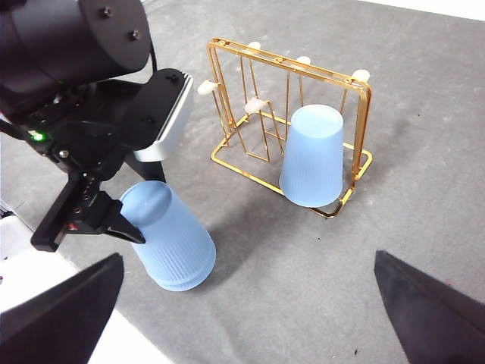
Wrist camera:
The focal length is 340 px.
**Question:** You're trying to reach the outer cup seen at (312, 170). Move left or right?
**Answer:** right

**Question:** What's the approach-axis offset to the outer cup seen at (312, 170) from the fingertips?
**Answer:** 254mm

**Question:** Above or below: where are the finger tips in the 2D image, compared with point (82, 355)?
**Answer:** above

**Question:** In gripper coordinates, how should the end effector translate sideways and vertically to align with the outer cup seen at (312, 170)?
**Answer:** 71mm to the right / 54mm down

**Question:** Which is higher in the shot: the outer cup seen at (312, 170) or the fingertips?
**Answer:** the outer cup seen at (312, 170)

